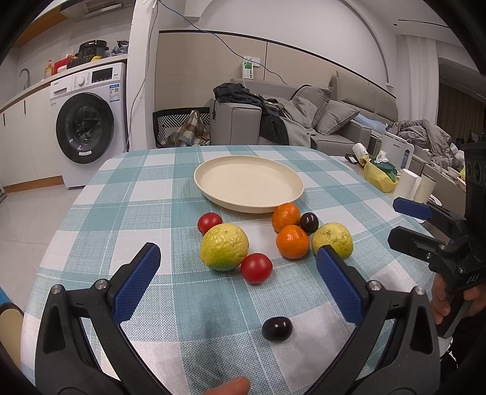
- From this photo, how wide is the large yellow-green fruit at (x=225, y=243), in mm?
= 45
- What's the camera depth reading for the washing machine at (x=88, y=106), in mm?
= 811
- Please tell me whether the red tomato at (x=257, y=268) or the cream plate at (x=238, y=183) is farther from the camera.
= cream plate
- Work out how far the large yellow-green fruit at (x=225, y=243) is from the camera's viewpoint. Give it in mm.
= 167
